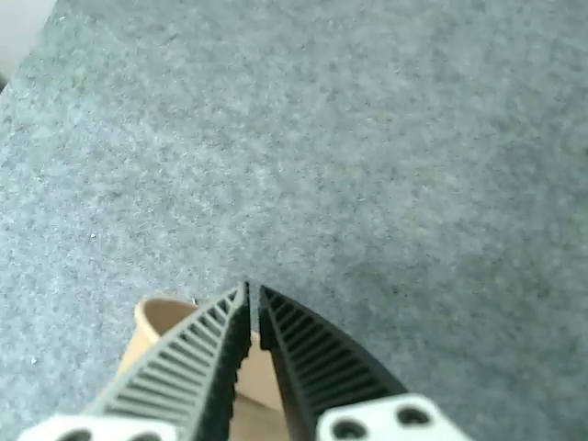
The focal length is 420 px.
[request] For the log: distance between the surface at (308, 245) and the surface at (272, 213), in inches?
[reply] 0.9
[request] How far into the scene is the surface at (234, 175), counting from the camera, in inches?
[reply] 8.3
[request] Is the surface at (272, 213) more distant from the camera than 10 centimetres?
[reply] Yes.
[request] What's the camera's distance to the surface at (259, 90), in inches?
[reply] 8.7
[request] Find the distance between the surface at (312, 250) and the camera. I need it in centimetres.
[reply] 19.1
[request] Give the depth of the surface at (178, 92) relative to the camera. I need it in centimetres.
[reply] 23.2
